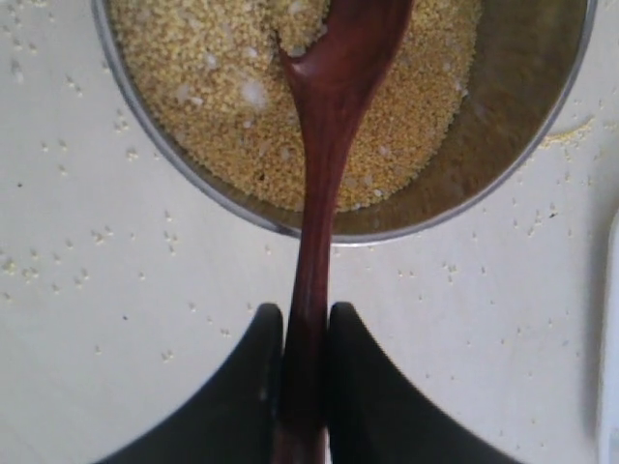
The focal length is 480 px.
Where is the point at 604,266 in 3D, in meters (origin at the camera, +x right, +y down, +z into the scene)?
(0.159, 0.028, 0.258)

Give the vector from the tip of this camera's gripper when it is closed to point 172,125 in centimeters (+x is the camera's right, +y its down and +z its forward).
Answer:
(-3.6, -5.6, 0.9)

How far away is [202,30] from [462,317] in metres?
0.19

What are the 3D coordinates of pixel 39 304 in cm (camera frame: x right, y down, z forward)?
(-10.5, 3.6, 18.9)

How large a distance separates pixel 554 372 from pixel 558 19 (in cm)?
20.1

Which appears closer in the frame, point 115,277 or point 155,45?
point 155,45

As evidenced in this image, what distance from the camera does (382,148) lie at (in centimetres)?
16.1

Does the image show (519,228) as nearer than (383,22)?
No

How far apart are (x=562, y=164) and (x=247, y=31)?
0.17 metres

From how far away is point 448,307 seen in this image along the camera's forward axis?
239 millimetres

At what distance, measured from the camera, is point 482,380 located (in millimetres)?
257

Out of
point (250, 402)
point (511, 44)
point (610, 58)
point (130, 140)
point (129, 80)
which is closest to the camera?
point (250, 402)

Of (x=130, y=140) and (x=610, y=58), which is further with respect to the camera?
(x=610, y=58)

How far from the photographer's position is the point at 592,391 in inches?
11.01

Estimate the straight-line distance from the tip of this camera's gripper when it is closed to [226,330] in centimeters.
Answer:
10.0

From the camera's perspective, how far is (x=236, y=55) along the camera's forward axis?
135mm

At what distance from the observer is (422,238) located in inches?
8.86

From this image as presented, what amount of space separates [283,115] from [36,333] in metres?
0.13

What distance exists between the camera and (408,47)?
15.9 cm

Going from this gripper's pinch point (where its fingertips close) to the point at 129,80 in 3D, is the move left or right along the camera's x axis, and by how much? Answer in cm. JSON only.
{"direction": "left", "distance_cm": 4.3}

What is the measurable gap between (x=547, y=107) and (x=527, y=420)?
201mm

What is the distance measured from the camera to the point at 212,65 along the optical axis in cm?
13.1

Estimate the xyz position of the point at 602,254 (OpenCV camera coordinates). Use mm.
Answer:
(156, 22, 255)

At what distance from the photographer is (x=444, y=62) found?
0.540ft

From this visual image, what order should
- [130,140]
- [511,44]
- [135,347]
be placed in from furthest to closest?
[135,347] > [130,140] > [511,44]

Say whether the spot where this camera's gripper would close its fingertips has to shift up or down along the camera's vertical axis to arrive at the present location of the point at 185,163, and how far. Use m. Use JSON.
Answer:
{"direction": "up", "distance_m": 0.045}

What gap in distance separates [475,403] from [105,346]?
0.19 m
